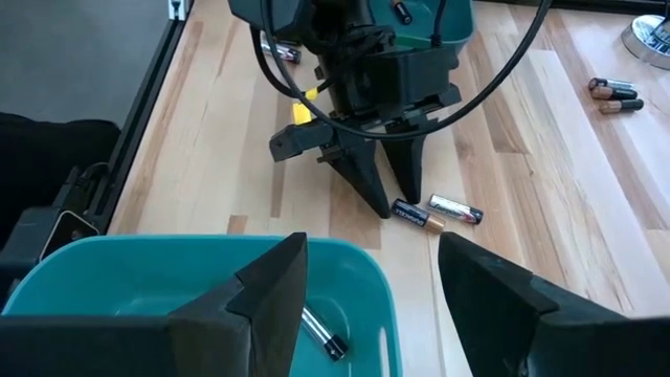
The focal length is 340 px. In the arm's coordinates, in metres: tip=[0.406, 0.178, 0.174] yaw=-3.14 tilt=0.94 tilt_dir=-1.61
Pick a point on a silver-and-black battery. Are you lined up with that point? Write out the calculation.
Silver-and-black battery: pixel (329, 340)
Spot straight below the gripper: (342, 338)
Offset right in the picture ≈ -0.010 m
Offset up in the picture ≈ -0.002 m
Picture right, in the arm's axes = (cos(yaw), sin(yaw)) = (cos(-3.14), sin(-3.14)) = (-1.000, -0.002)
Picture up, in the arm's axes = (-sin(yaw), cos(yaw)) = (0.002, -1.000)
Move = offset right × picture right + offset up × picture up = -0.010 × (-1.000, -0.002) + (-0.002) × (0.002, -1.000) = (0.010, 0.002) m
Goal = tip + move = (0.406, 0.178) + (0.010, 0.002) = (0.416, 0.180) m
Length of the move = √(0.010² + 0.002²) = 0.010 m
Lined up (within 0.02 m)? 0.010 < 0.02, so yes
